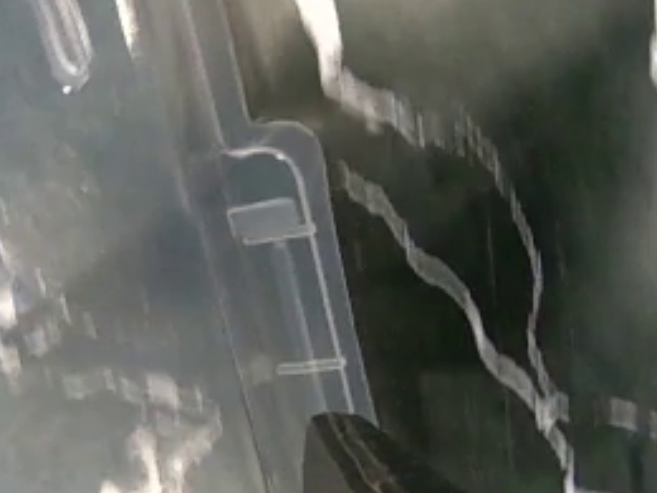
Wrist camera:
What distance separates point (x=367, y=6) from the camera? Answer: Depth: 14.5 cm.
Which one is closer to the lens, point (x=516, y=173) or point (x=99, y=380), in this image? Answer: Point (x=516, y=173) is closer.
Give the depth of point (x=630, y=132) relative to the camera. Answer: It's roughly 14.4 cm from the lens.
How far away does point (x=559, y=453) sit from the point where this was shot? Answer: Maybe 16.1 cm.
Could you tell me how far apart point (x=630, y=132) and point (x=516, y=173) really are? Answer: I get 1.6 cm.
